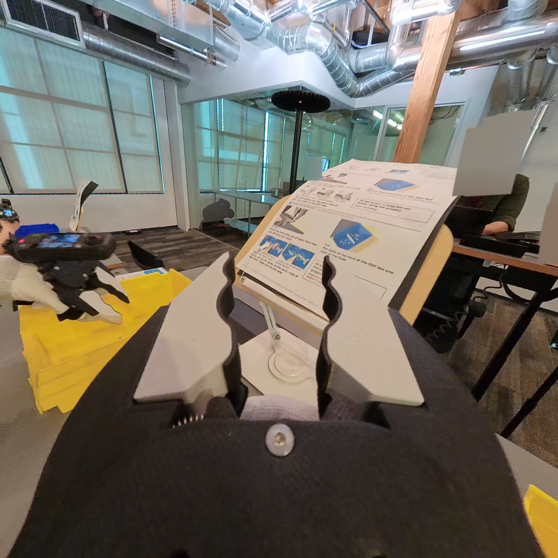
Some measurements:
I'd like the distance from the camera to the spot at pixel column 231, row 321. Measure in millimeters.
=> approx. 604 millimeters
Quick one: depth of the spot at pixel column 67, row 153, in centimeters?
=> approx. 385.3 centimeters
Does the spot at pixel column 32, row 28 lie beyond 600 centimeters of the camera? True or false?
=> false
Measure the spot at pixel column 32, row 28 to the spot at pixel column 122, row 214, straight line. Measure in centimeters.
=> approx. 253.9 centimeters
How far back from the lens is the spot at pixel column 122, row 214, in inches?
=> approx. 182.8 inches
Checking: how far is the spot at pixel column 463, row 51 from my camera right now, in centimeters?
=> approx. 191.7 centimeters
